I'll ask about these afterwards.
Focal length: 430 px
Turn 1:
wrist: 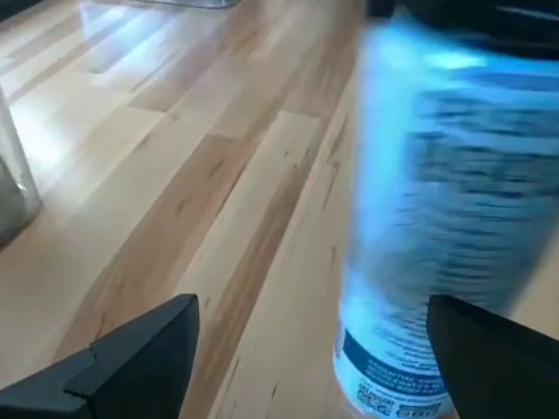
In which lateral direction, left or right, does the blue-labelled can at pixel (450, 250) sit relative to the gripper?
right

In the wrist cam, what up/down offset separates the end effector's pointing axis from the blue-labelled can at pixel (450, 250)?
up 1.9 cm

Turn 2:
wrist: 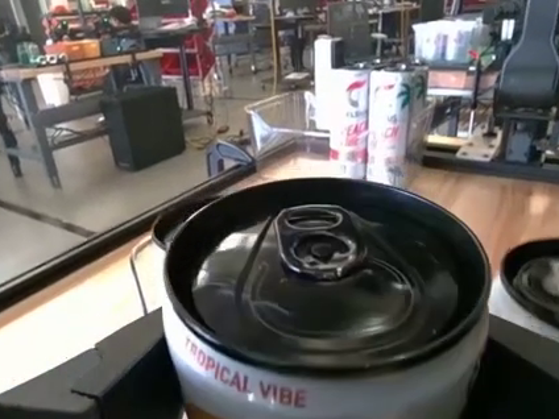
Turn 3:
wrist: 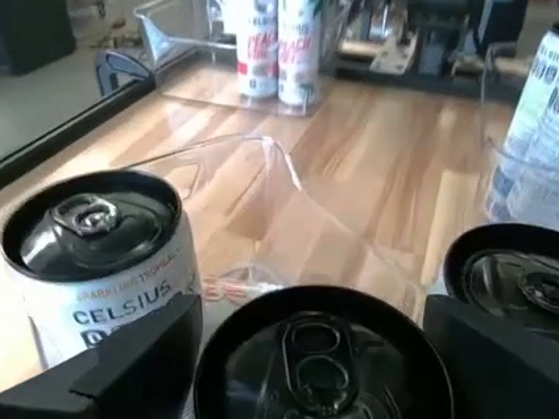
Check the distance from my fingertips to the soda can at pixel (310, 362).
1.2 cm

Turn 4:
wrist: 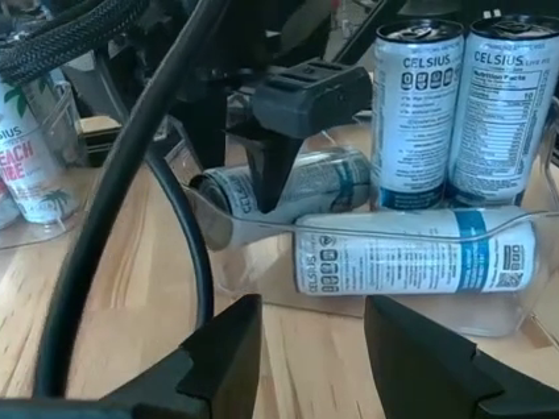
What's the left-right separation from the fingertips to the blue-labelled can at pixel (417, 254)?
right 7.2 cm

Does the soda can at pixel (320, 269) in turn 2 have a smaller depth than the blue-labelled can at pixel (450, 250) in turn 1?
yes

